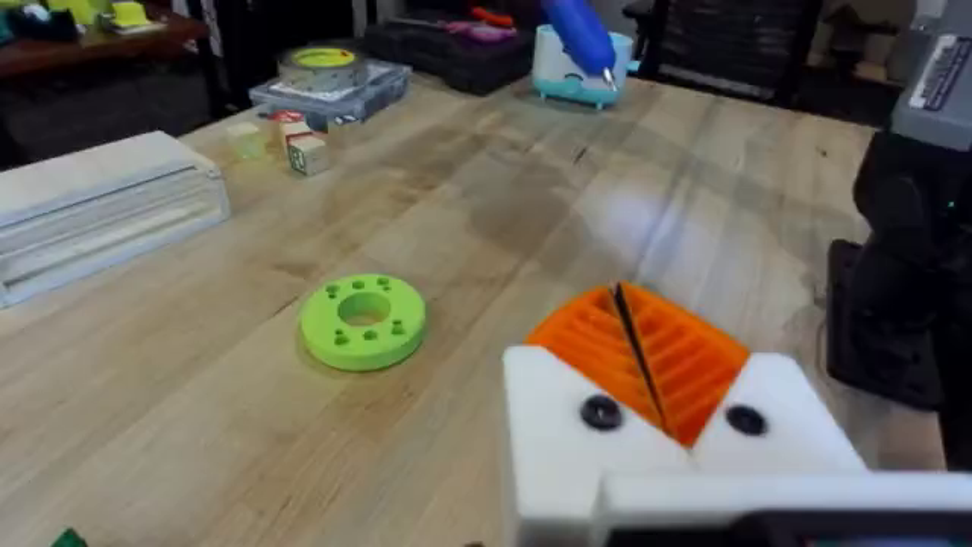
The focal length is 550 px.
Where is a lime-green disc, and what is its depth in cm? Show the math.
Position in the image: (362, 313)
Endpoints: (299, 323), (424, 323)
Size in the image = 424 - 299 = 125 px
Actual size ≈ 8.6 cm
Depth = focal length * actual size / size in the image = 550 * 8.6 / 125 = 37.8 cm
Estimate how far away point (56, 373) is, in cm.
36.1
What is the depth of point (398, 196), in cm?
56.5
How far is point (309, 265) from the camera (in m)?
0.466
